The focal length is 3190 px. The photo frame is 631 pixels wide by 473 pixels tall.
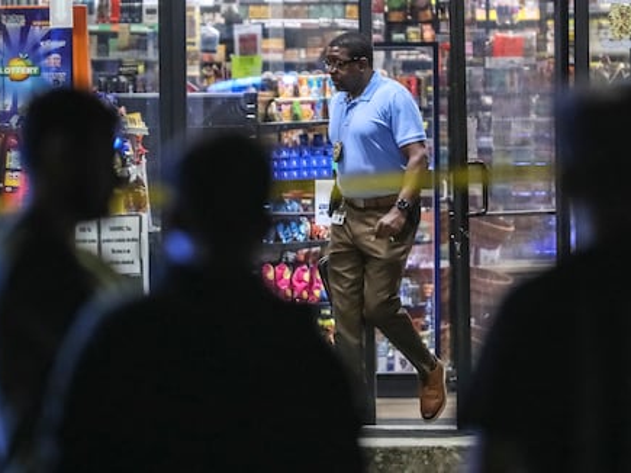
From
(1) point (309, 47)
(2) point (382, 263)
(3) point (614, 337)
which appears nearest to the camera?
(3) point (614, 337)

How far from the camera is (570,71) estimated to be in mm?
15601

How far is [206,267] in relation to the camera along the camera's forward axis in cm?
626

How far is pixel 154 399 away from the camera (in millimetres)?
6138

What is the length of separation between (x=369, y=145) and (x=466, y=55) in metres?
1.26

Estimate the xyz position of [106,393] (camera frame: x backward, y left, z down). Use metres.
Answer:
(-6.16, 0.40, 0.30)

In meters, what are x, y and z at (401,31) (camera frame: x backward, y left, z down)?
(-18.21, -0.49, -1.17)

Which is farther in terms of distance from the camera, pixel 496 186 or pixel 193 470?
pixel 496 186

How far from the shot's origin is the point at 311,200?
17268 millimetres

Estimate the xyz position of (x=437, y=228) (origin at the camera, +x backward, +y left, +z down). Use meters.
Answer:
(-18.13, -0.69, -0.05)

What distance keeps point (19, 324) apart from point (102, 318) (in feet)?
2.29

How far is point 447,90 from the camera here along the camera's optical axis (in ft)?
58.1

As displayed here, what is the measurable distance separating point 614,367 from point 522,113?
10602 mm

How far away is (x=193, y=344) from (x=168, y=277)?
0.29 m

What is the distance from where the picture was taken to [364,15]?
1739 cm

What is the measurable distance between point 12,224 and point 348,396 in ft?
3.66

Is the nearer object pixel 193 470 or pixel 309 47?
pixel 193 470

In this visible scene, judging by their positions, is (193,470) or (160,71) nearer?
(193,470)

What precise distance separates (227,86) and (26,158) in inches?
416

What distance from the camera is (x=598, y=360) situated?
598cm

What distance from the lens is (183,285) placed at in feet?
20.7

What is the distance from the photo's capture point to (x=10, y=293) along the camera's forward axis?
274 inches

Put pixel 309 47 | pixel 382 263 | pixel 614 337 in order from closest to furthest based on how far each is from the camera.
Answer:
pixel 614 337, pixel 382 263, pixel 309 47
